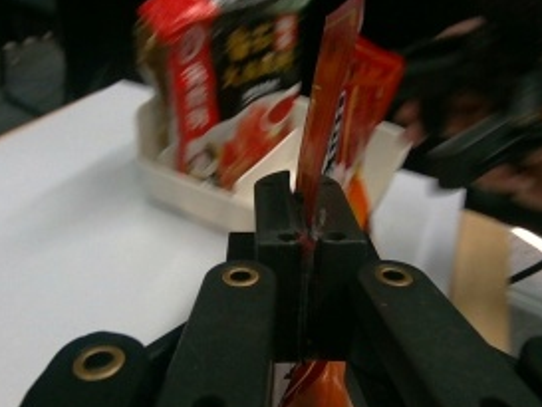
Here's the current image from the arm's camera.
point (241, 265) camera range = 7.6 cm
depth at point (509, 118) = 20.0 cm
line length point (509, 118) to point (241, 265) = 17.6 cm
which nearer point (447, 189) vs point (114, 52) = point (447, 189)
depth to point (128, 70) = 140.1 cm
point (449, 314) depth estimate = 6.5 cm
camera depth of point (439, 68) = 25.0 cm
